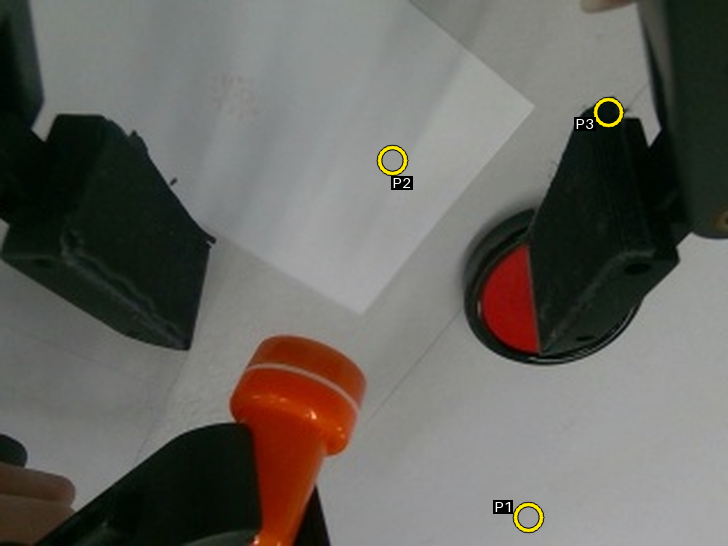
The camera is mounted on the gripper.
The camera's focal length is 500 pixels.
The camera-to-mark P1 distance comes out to 28.5 centimeters.
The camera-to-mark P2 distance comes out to 17.5 centimeters.
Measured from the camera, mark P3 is 7.8 centimeters away.
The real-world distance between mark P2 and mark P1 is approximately 23.3 centimeters.
